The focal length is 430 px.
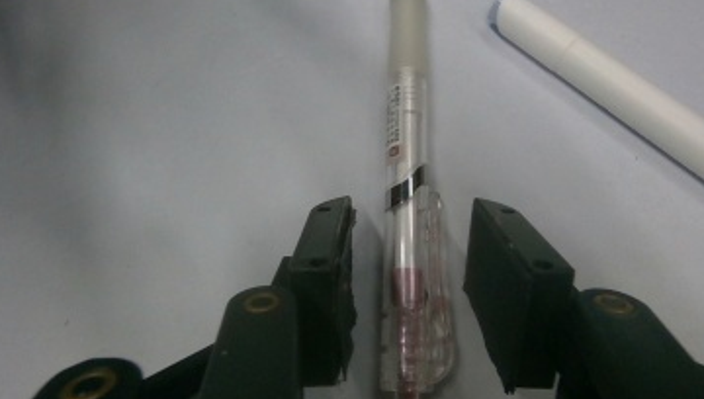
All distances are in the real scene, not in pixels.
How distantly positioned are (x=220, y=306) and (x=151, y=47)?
3.52 inches

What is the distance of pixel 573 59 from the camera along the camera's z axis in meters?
0.125

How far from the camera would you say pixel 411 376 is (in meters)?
0.083

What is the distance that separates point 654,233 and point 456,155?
5.8 centimetres

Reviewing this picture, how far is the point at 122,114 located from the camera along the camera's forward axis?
13.1cm

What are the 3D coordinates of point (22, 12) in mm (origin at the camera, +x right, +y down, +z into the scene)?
(-111, -63, 149)

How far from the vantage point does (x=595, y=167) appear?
0.396 ft

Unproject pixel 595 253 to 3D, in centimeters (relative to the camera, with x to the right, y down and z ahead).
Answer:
(6.5, 1.4, 11.0)

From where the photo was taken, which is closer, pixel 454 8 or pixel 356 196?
pixel 356 196

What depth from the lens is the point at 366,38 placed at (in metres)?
0.142

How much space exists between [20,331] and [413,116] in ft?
0.360

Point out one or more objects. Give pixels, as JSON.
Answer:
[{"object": "clear plastic pen", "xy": [409, 233]}]

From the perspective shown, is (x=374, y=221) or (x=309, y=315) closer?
(x=309, y=315)

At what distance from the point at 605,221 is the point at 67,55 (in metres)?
0.172

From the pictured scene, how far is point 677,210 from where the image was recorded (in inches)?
4.52

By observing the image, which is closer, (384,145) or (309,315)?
(309,315)

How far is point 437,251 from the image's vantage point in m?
0.094

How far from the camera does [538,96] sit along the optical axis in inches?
5.17
